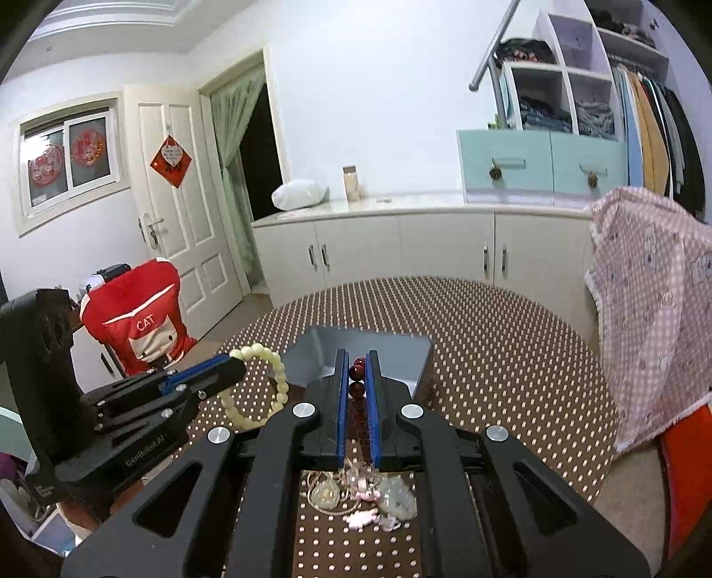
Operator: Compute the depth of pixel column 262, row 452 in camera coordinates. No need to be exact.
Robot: Roughly 6 centimeters
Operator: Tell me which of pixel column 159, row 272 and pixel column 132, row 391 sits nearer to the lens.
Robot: Pixel column 132, row 391
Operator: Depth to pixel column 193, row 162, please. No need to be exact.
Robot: Roughly 171 centimeters
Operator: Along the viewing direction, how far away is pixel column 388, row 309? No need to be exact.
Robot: Roughly 46 centimeters
